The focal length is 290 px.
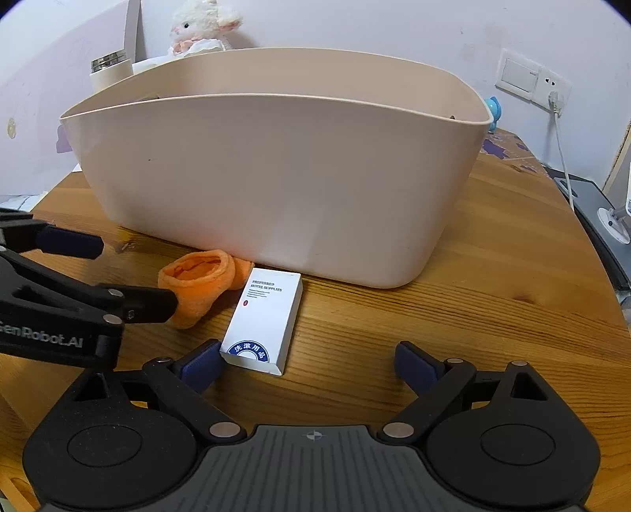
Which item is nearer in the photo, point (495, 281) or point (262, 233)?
point (262, 233)

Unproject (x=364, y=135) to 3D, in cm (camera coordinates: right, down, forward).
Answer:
(1.9, -5.2, 10.0)

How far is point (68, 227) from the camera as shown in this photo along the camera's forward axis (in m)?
0.23

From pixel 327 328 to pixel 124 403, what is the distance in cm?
12.3

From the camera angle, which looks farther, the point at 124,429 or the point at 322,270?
the point at 322,270

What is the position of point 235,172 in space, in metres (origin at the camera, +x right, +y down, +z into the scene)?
(-0.037, -0.049, 0.129)

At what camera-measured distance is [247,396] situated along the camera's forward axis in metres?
0.14

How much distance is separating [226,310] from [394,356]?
0.10m

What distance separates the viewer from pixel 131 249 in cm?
20.6

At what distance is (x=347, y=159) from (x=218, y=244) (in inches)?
4.15

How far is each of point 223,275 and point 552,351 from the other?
22.9cm

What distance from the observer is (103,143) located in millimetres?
133

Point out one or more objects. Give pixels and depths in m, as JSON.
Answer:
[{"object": "wooden tabletop", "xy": [493, 299], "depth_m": 0.184}, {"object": "beige bin", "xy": [276, 177], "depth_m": 0.126}, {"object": "white box", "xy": [264, 321], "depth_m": 0.153}]

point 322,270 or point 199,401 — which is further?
point 322,270

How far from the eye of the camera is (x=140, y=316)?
0.12 m

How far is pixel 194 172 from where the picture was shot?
0.14 m

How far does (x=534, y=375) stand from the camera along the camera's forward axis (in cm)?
7.1

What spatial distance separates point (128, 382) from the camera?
7.3 centimetres
